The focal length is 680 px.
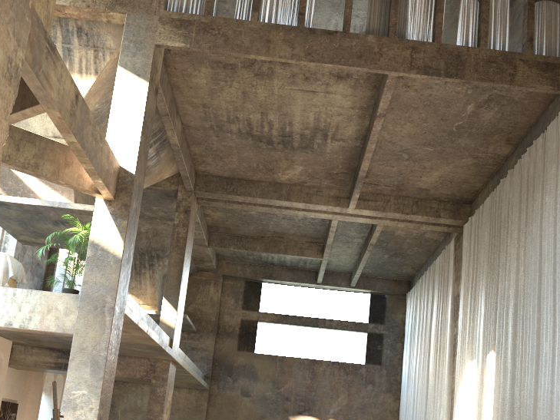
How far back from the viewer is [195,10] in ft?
45.5

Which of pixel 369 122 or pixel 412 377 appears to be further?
pixel 412 377

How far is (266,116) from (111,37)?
4077 mm

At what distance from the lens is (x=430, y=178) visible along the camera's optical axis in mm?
18689

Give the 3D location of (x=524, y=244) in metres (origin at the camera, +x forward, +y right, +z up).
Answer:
(14.22, 5.19, -0.72)

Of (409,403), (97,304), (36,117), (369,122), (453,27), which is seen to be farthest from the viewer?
(409,403)

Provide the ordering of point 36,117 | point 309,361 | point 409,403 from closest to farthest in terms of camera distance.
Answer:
point 36,117 → point 409,403 → point 309,361

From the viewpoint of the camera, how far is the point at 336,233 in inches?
938

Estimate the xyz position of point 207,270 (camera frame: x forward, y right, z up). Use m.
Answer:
(28.51, -3.03, -2.55)

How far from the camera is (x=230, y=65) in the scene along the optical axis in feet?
48.2

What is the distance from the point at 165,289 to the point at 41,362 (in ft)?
12.8

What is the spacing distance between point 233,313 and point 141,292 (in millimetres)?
4532

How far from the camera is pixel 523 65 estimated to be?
43.3ft

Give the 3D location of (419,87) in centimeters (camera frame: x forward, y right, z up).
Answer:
(1459, 293, 251)

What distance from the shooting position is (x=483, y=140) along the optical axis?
16328 millimetres

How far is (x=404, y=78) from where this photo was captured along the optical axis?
1434 cm

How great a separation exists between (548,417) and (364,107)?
25.6 ft

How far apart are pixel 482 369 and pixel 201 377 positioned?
44.1 feet

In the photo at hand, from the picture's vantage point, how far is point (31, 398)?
20051mm

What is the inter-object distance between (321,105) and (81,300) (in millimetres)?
7147

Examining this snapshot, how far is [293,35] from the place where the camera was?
13338mm

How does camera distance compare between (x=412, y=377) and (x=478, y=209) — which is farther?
(x=412, y=377)

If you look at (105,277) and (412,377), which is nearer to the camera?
(105,277)
